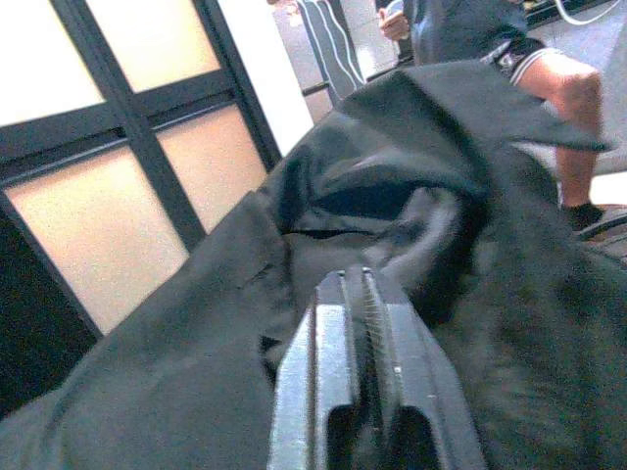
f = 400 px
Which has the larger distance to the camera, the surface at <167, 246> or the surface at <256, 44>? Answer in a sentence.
The surface at <256, 44> is deeper.
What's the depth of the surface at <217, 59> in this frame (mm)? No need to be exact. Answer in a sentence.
It's about 932 mm away.
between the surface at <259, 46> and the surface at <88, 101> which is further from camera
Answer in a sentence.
The farther one is the surface at <259, 46>.
